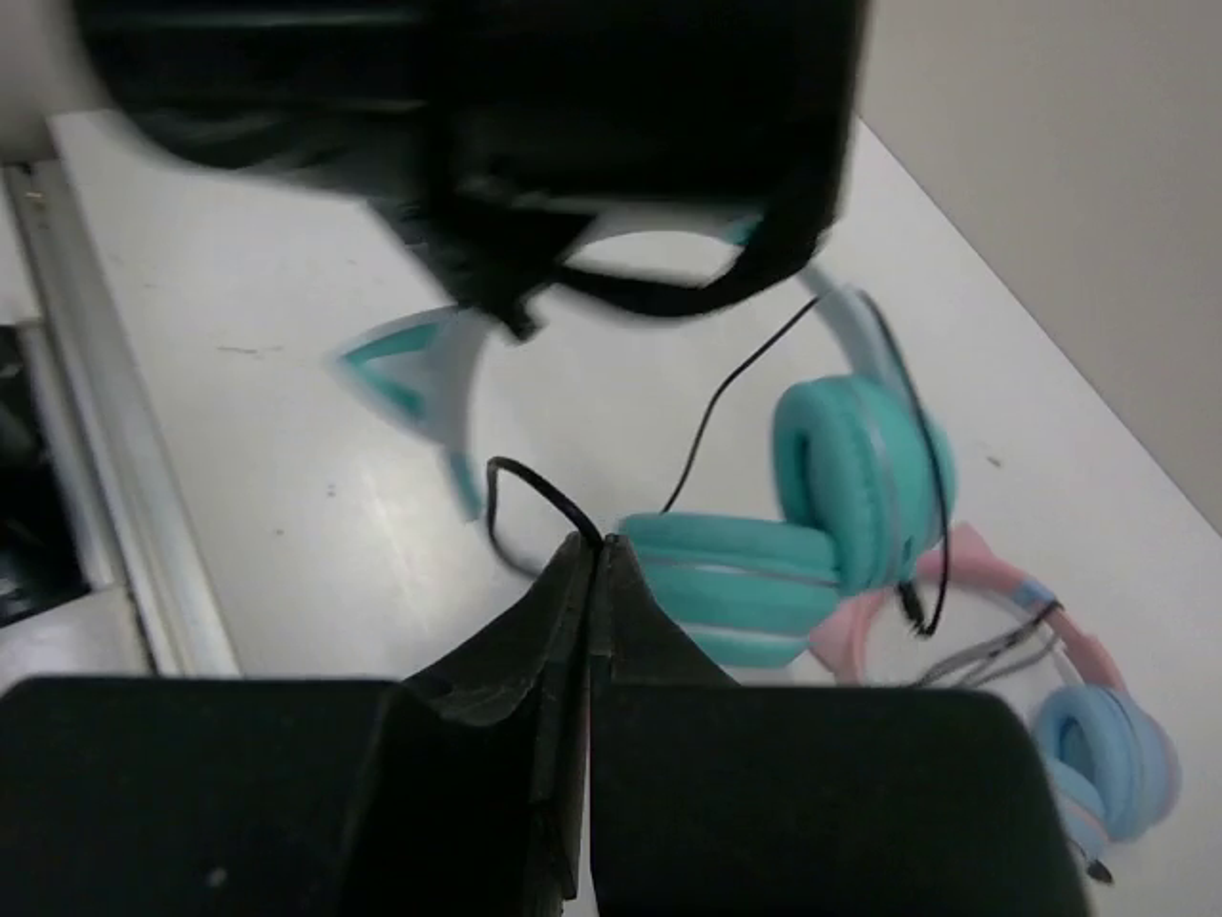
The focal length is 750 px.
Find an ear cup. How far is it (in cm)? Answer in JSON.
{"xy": [850, 457], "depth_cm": 27.6}
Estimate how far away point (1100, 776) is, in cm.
42.6
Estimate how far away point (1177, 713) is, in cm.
52.6
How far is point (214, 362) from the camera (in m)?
0.510
